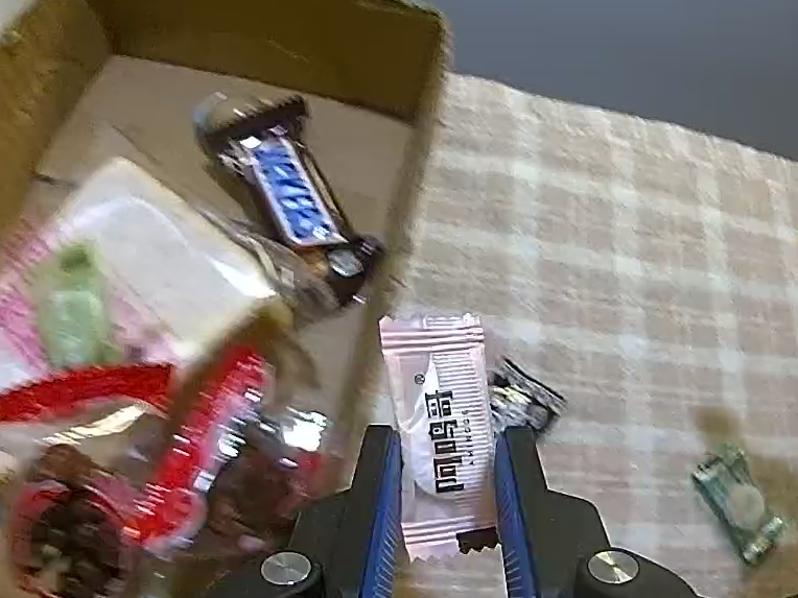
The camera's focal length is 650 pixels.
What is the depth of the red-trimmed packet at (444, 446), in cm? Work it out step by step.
Actual size: about 4.8 cm
Endpoints: (429, 315), (457, 554)
Size in the image = sqrt((457 - 429)^2 + (554 - 315)^2) = 241 px
Distance from the camera = focal length * actual size / size in the image = 650 * 4.8 / 241 = 12.9 cm
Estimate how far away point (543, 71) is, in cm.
77.6
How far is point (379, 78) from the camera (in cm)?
26.5
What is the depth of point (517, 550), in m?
0.084
